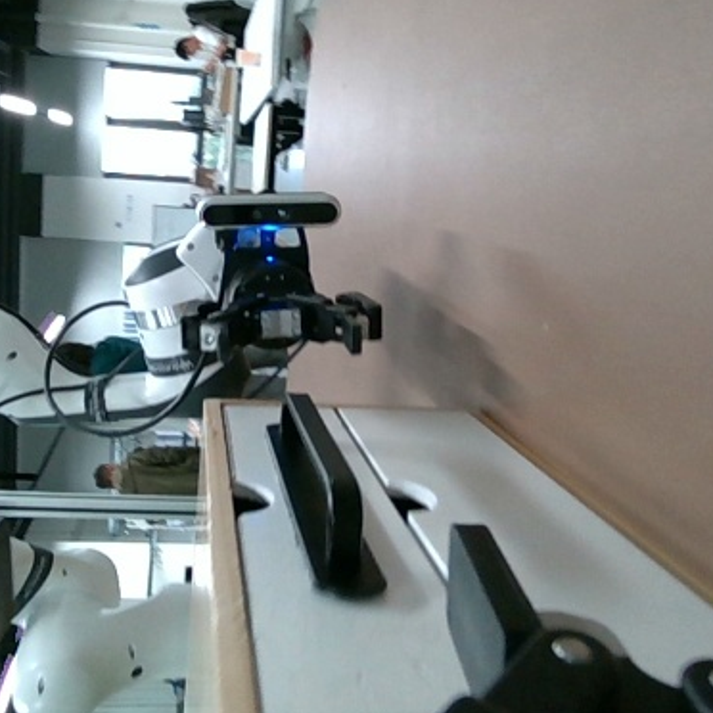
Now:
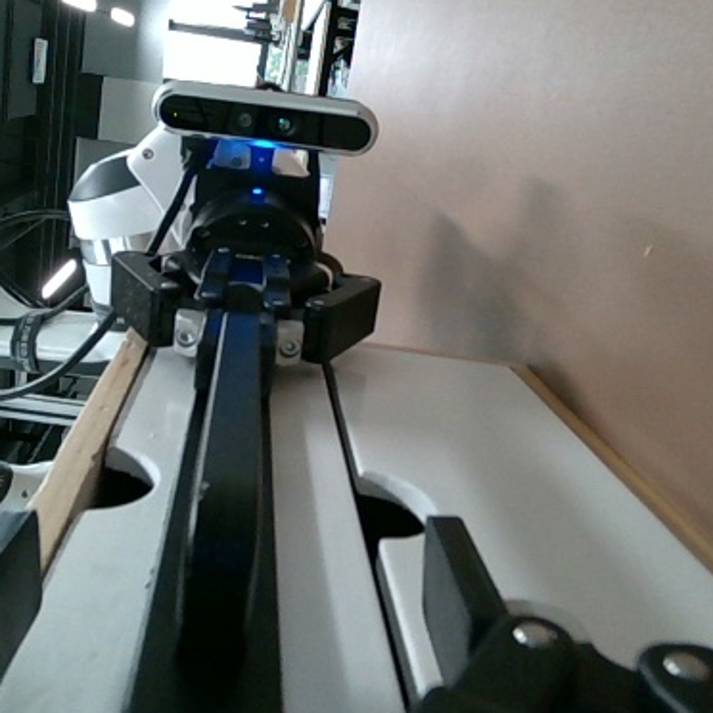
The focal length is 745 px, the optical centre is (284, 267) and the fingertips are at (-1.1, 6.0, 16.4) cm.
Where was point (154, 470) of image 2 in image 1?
[266, 492]
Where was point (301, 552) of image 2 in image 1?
[371, 525]
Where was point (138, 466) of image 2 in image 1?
[253, 492]
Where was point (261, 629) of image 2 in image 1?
[367, 560]
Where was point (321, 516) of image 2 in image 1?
[374, 506]
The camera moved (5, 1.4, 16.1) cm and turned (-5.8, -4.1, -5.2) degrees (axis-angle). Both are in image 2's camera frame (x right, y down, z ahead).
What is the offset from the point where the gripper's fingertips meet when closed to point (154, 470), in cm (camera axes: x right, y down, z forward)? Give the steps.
Match in image 1: (266, 492)
Lens distortion: small
Corrected for the turn = (266, 492) rotated by (5.8, 4.1, 5.2) degrees = (303, 412)
Parallax in x = 303 - 154 = 149 px
Pixels from centre = 303 - 284 = 19 px
Depth = (focal length * move right - pixels from centre * move ahead) / parallax = (745 * 5 - 19 * 16.1) / 149 = (3725 - 305.9) / 149 = 3419.1 / 149 = 22.9 cm
Right of the camera = (x - centre x) * depth / focal length = (154 - 284) * 22.9 / 745 = -4.0 cm
Down from the camera = (y - centre y) * depth / focal length = (470 - 267) * 22.9 / 745 = 6.2 cm
Offset = (right, down, depth) - fingertips = (-4.0, 6.2, 22.9) - (-1.1, 6.0, 16.4) = (-2.9, 0.2, 6.5) cm
Between the fingers? no
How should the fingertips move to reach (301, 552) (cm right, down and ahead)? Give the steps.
Match in image 1: (371, 525)
Lens distortion: small
Corrected for the turn = (371, 525) rotated by (5.8, 4.1, 5.2) degrees = (402, 454)
Parallax in x = 402 - 301 = 101 px
Pixels from centre = 402 - 284 = 118 px
Depth = (focal length * move right - pixels from centre * move ahead) / parallax = (745 * 5 - 118 * 16.1) / 101 = (3725 - 1899.8) / 101 = 1825.2 / 101 = 18.1 cm
Right of the camera = (x - centre x) * depth / focal length = (301 - 284) * 18.1 / 745 = 0.4 cm
Down from the camera = (y - centre y) * depth / focal length = (552 - 267) * 18.1 / 745 = 6.9 cm
Offset = (right, down, depth) - fingertips = (0.4, 6.9, 18.1) - (-1.1, 6.0, 16.4) = (1.5, 0.9, 1.7) cm
Between the fingers? maybe
